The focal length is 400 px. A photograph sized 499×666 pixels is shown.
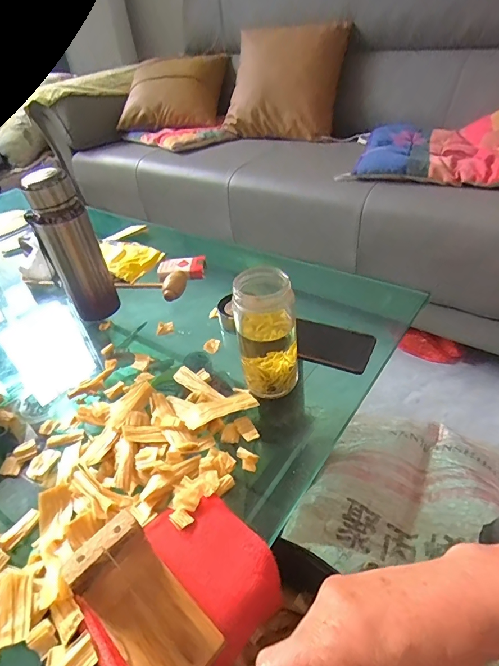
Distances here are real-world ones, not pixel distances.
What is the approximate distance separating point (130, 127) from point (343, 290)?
3.703 feet

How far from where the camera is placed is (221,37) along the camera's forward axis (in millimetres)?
1443

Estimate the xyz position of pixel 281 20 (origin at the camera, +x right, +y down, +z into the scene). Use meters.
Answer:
(0.096, -0.947, 1.211)

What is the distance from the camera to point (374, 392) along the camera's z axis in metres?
1.05

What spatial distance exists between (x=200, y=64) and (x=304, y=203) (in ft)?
2.37

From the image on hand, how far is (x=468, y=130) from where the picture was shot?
1130 mm

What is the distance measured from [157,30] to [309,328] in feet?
5.38

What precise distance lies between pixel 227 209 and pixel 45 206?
64.4 cm

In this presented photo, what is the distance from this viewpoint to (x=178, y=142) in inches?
49.35

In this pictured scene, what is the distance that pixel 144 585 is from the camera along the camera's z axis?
33.2 cm

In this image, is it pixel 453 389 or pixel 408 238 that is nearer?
pixel 408 238

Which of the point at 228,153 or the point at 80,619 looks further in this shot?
the point at 228,153

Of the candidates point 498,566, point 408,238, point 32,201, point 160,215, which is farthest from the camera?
point 160,215

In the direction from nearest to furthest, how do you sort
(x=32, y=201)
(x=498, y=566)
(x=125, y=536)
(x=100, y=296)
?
(x=498, y=566) < (x=125, y=536) < (x=32, y=201) < (x=100, y=296)

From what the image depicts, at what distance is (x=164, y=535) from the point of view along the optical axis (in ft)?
1.23

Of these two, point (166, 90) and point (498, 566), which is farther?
point (166, 90)

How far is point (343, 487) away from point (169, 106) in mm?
1293

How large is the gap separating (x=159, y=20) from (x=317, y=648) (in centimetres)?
197.9

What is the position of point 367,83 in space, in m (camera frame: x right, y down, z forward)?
(0.381, -0.804, 1.287)

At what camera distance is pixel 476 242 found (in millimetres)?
890

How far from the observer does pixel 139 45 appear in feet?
5.69

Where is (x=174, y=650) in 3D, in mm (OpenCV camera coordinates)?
(-56, 238, 299)

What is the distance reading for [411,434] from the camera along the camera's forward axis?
78.5cm
